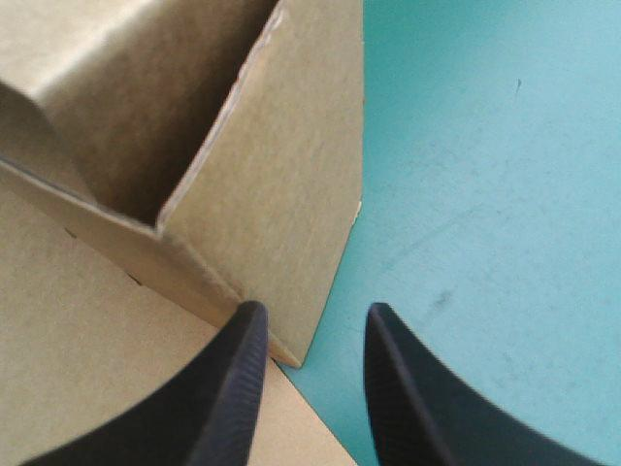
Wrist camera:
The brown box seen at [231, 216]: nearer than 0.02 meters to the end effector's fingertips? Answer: No.
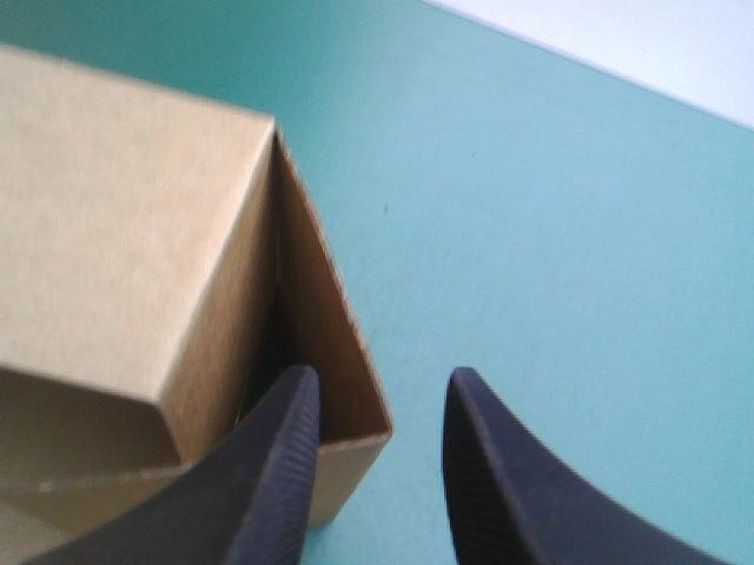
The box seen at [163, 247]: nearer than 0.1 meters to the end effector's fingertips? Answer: Yes.
